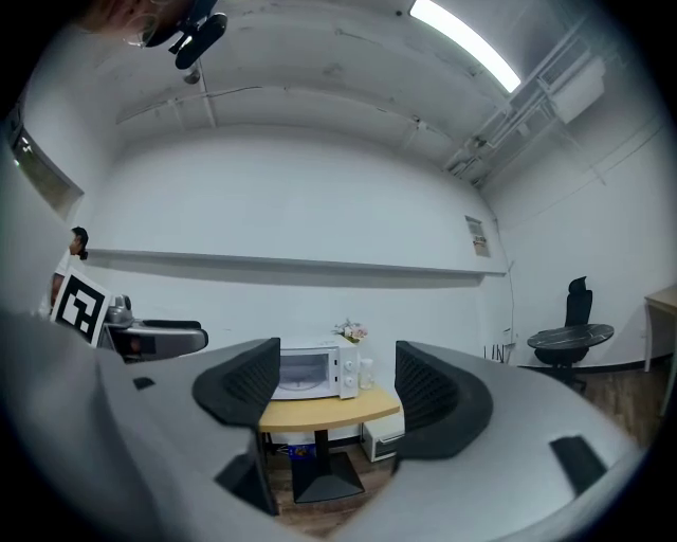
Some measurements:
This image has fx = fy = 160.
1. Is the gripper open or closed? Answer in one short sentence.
The gripper is open, with a wide gap between its two fingers.
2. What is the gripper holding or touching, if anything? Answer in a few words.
Nothing
3. How far off is the microwave at (308, 372) from whoever took this picture? Spell it out.
Eighty-one centimetres
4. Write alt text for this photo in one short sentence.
A wide-angle view from a gripper shows a white microwave on a wooden-topped table in a white-walled room.
